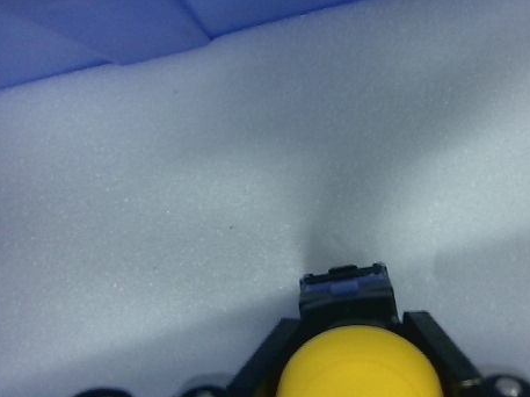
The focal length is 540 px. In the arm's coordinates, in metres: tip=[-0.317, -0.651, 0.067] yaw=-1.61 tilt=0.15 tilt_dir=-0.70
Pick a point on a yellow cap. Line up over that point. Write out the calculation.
Yellow cap: pixel (357, 374)
Going straight down, the gripper lands at: (351, 341)
Gap right in the picture ≈ -0.004 m
Gap up in the picture ≈ 0.006 m (measured in the arm's xy plane; from this camera angle, the point appears below the landing spot)
Picture right, in the arm's axes = (cos(yaw), sin(yaw)) = (cos(-1.61), sin(-1.61)) = (-0.039, -0.999)
Picture up, in the arm's axes = (-sin(yaw), cos(yaw)) = (0.999, -0.039)
Move = gap right * picture right + gap up * picture up = -0.004 * (-0.039, -0.999) + 0.006 * (0.999, -0.039) = (0.006, 0.004) m
Goal = tip + move = (-0.317, -0.651) + (0.006, 0.004) = (-0.311, -0.647) m
Distance to move = sqrt(0.006^2 + 0.004^2) = 0.007 m
Lined up to begin with (within 0.02 m)? 0.007 < 0.02, so yes
